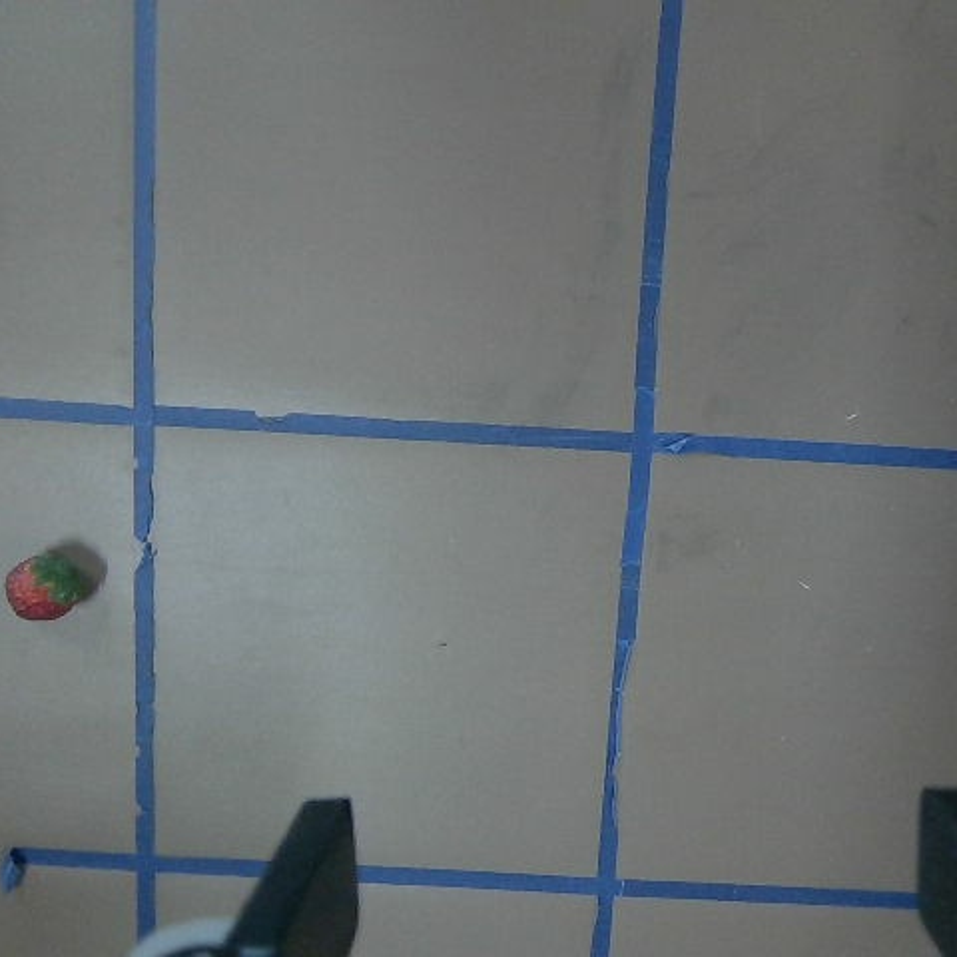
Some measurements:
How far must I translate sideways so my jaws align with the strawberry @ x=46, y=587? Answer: Left 0.257 m.
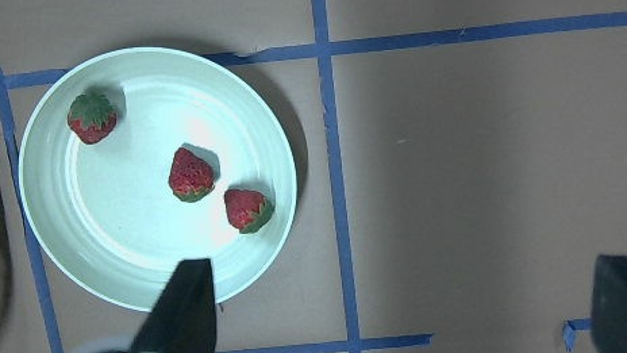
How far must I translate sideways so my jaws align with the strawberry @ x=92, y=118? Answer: Left 0.200 m.
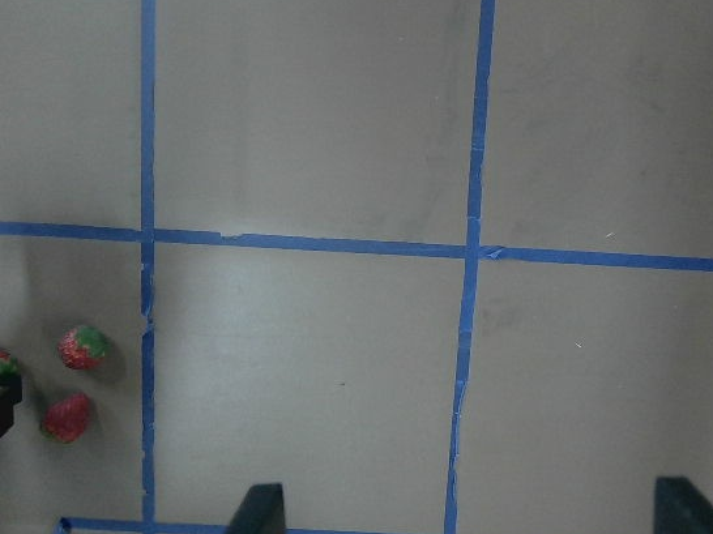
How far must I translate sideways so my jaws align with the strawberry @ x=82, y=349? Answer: Left 0.259 m.
